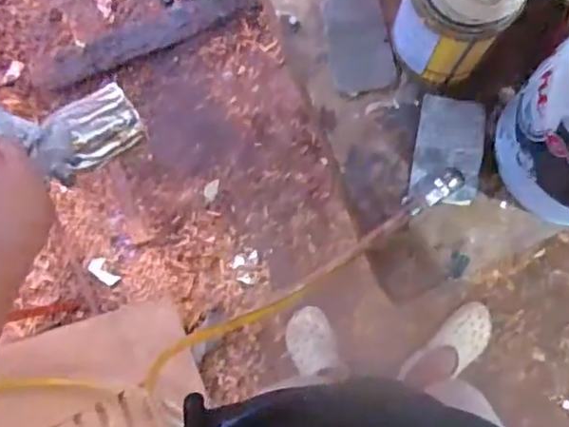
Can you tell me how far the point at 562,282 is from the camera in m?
1.227

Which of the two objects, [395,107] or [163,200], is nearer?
[395,107]

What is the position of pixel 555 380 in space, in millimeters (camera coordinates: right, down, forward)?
(606, 374, 1213)

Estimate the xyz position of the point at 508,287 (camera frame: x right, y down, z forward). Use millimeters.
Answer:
(511, 169, 1240)

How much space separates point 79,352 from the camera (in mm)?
1119

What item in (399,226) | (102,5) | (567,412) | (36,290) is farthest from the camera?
(102,5)

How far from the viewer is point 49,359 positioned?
1107 millimetres

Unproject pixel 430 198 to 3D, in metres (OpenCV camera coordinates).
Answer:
(0.148, -0.015, 0.556)

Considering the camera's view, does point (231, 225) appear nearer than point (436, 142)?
No

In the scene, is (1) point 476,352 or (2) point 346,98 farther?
(1) point 476,352

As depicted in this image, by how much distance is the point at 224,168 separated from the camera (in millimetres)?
1332

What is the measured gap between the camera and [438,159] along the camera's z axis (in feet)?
1.880

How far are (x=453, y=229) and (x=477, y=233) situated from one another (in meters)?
0.025

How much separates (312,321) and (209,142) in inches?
18.68

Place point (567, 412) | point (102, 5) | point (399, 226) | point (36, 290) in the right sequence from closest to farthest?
point (399, 226)
point (567, 412)
point (36, 290)
point (102, 5)

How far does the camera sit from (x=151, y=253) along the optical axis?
4.377 feet

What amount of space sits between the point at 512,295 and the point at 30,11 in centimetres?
132.9

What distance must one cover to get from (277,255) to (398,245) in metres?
0.748

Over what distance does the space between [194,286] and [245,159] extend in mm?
307

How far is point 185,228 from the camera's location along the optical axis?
4.389ft

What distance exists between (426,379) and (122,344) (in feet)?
2.031

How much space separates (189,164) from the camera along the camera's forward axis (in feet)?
4.408

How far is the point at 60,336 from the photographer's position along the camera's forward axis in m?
1.120
